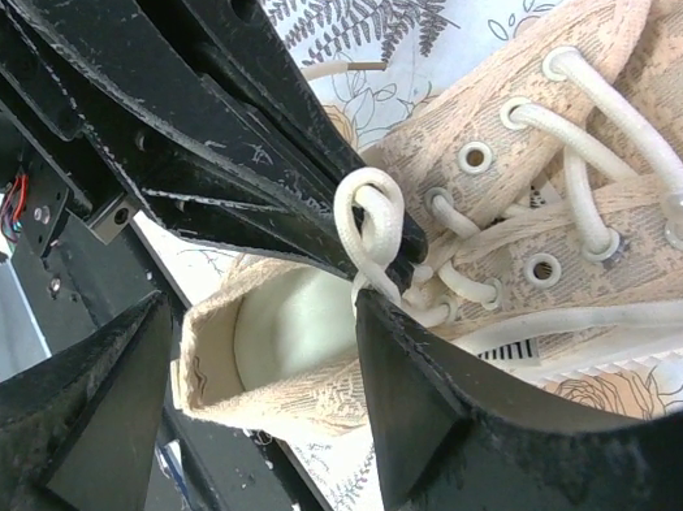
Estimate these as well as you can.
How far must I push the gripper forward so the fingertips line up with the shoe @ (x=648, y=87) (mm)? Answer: Something like 41 mm.
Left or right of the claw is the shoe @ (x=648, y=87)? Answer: Right, no doubt.
